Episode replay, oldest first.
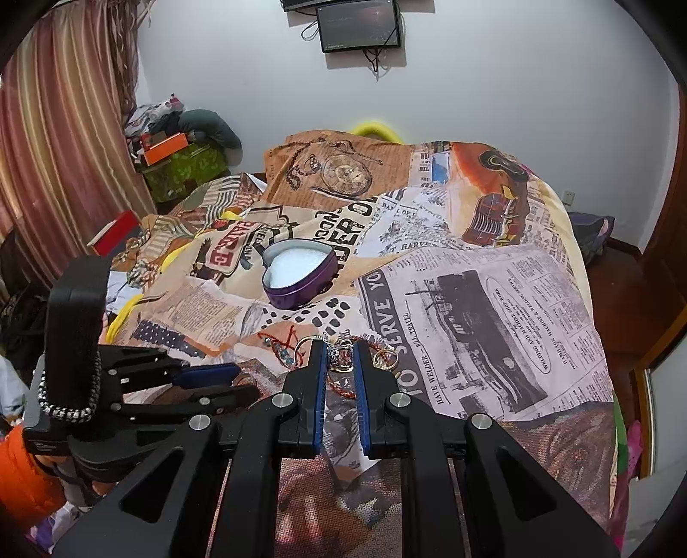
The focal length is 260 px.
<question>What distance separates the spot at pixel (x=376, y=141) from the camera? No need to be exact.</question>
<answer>28 inches</answer>
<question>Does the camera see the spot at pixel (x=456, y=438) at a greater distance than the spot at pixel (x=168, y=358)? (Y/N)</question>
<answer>N</answer>
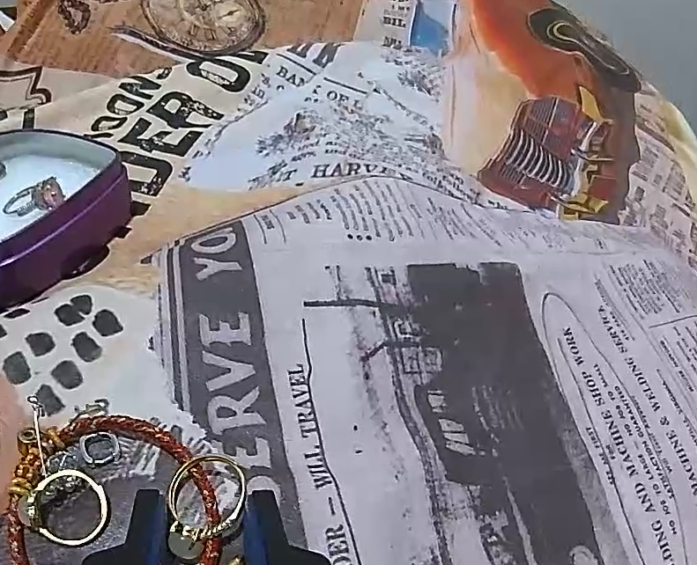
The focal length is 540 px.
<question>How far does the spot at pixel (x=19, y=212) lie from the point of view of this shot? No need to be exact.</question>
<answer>8 inches</answer>
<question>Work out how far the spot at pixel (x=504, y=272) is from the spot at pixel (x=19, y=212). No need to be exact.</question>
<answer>8 inches</answer>
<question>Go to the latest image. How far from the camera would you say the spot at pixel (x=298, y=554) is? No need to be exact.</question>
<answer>4 inches</answer>
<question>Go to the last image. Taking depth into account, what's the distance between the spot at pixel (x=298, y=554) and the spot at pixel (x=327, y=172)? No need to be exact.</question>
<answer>7 inches</answer>
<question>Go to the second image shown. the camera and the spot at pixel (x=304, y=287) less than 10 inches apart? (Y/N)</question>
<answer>Y</answer>
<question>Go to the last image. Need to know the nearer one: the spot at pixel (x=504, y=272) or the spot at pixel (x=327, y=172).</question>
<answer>the spot at pixel (x=504, y=272)</answer>
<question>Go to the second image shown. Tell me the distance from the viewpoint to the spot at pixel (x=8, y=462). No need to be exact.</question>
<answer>4 inches</answer>
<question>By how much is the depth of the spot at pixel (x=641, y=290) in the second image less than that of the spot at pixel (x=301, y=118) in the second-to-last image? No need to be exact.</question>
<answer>42 inches</answer>
